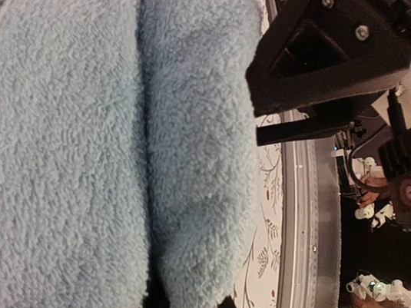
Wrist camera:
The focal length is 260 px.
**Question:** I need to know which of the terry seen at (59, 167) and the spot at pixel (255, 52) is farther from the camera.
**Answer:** spot at pixel (255, 52)

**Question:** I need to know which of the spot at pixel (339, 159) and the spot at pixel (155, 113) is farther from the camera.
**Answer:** spot at pixel (339, 159)

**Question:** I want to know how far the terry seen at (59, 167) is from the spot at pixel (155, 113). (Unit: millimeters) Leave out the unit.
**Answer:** 35

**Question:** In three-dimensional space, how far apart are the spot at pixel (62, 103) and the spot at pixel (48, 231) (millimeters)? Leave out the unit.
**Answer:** 36

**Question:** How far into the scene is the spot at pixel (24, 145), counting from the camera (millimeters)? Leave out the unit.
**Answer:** 58

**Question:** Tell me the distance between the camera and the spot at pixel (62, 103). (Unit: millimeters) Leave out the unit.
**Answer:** 65

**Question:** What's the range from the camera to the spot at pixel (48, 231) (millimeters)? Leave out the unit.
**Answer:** 58

